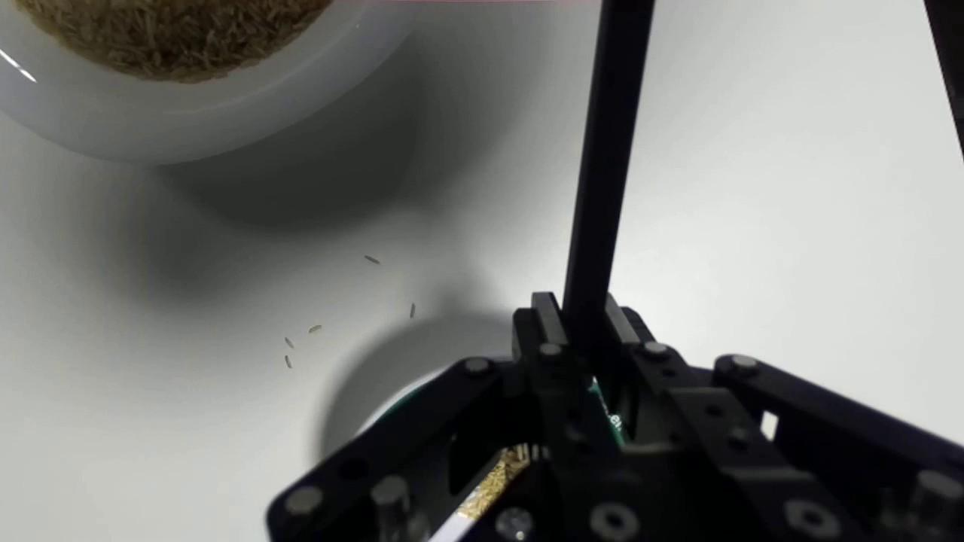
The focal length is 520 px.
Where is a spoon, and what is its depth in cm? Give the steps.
Pixel: (607, 159)
Edges: (580, 169), (627, 175)
Size in pixels = √((627 - 580)² + (175 - 169)²) = 47 px
Physical size ≈ 1.2 cm
Distance = focal length × physical size / size in pixels = 520 × 1.2 / 47 = 13.3 cm
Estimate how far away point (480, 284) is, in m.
0.278
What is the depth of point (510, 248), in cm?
27.5
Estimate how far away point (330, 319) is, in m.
0.272
